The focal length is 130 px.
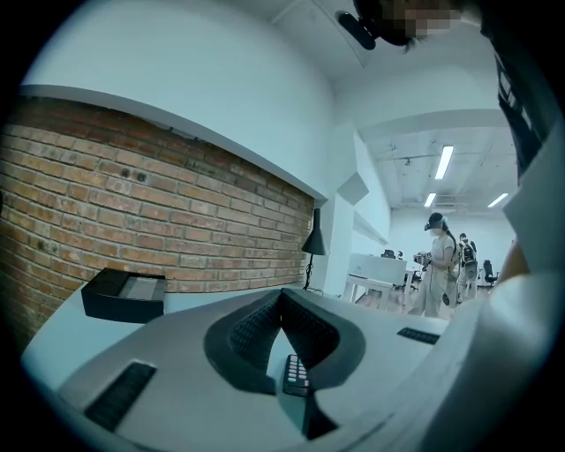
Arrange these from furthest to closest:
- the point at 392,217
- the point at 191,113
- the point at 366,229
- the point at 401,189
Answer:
the point at 392,217 → the point at 401,189 → the point at 366,229 → the point at 191,113

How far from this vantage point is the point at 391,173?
105.74 inches

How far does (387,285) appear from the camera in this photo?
1015 mm

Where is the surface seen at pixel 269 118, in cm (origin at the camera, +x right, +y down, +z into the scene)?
(-6.5, -53.1, 56.7)

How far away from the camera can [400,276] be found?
0.953 m

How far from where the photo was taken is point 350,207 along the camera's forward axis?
108.5cm

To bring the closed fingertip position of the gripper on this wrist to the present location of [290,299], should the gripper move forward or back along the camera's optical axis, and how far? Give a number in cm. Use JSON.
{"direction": "back", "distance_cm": 1.7}

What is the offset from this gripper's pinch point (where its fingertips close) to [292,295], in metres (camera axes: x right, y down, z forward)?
(0.000, 0.002, -0.015)

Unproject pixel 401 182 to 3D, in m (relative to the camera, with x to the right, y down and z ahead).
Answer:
(3.406, -1.189, 2.973)

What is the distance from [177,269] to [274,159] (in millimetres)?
645

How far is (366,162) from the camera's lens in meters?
1.018

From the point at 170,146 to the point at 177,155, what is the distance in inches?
2.08

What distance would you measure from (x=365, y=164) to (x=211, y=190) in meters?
1.201

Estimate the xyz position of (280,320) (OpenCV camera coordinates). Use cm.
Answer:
(-0.2, 8.1, 9.6)

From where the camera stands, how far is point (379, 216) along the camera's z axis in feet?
8.391

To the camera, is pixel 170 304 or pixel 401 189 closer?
pixel 170 304

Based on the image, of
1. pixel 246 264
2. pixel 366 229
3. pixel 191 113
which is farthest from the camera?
pixel 366 229

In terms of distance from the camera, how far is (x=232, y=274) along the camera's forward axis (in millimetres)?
602

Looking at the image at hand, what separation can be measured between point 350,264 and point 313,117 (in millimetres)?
1423

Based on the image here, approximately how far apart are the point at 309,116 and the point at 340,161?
0.405 m

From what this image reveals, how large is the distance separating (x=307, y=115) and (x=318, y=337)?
44.00 inches

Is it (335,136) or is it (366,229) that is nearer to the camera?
(335,136)

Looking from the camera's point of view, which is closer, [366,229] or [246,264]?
[246,264]

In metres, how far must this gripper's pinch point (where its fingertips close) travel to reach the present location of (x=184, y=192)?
0.556

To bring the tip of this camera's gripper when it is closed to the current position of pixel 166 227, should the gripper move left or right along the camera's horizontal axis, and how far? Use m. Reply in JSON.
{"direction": "left", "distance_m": 0.449}

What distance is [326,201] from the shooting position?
0.952 m

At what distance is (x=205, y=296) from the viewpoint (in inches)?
18.86
